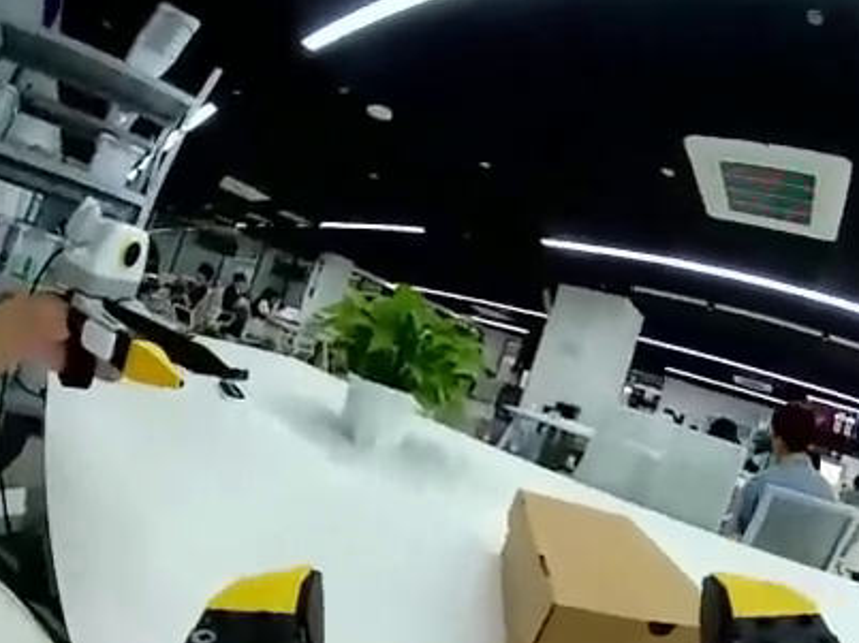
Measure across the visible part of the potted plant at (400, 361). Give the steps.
Physical size: about 27.3 cm
Endpoints: (350, 374), (479, 343)
Size in the image = sqrt((479 - 350)^2 + (374 - 343)^2) = 133 px
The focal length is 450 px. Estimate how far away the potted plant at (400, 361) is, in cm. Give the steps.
Depth = focal length * physical size / size in the image = 450 * 27.3 / 133 = 92.4 cm
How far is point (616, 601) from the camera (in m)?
0.277
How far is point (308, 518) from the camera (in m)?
0.460
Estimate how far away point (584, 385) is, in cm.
518.5
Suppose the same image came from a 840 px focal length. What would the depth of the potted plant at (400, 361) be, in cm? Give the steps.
Depth = focal length * physical size / size in the image = 840 * 27.3 / 133 = 172.4 cm
